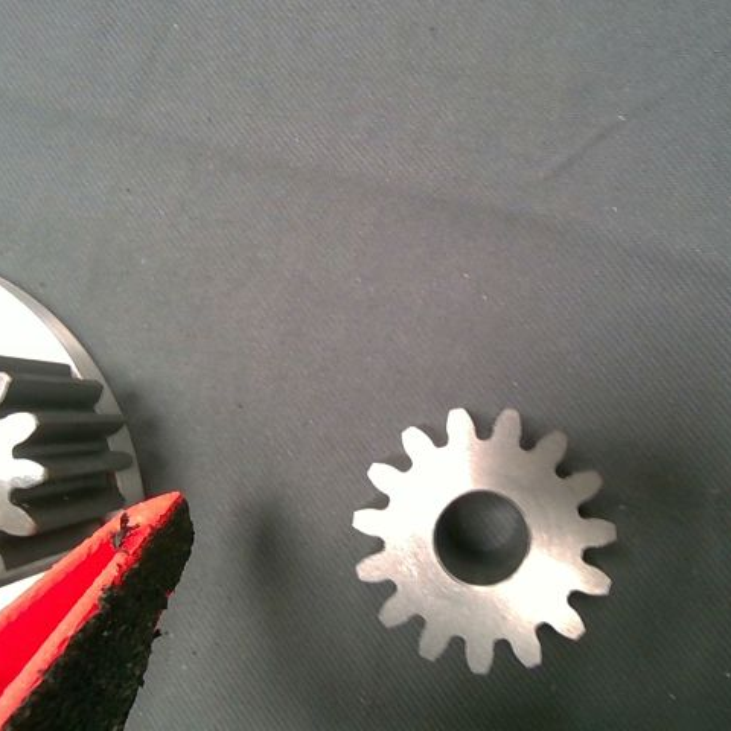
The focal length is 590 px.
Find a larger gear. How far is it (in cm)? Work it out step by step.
Position in the image: (506, 609)
Opposite edges: (484, 440), (484, 672)
Size in the image = 672 - 440 = 232 px
Actual size ≈ 3.8 cm
Depth = focal length · actual size / size in the image = 590 · 3.8 / 232 = 9.7 cm
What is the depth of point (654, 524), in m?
0.119
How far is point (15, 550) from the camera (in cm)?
9.8
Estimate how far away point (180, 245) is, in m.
0.133
